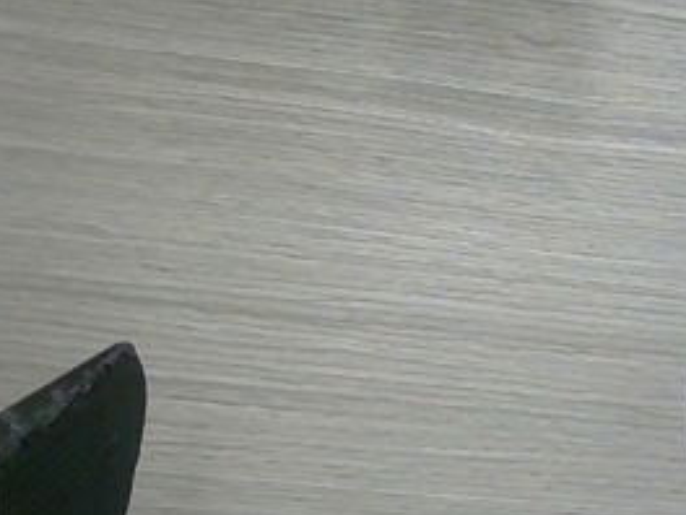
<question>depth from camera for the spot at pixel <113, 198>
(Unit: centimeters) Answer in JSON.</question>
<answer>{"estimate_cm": 27.4}</answer>
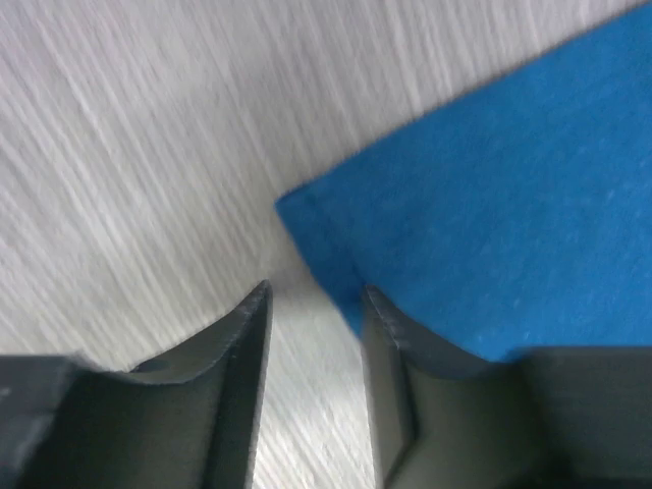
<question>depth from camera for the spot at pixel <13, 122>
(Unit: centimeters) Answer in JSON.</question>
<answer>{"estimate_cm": 12.6}</answer>
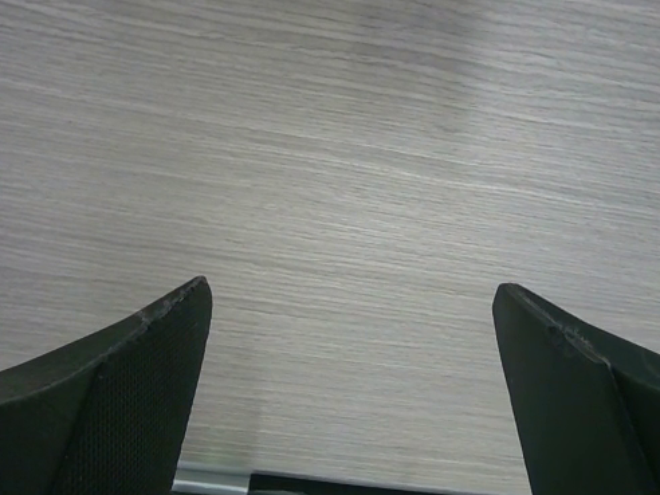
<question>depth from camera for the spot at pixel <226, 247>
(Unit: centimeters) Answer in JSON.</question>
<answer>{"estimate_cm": 27.0}</answer>
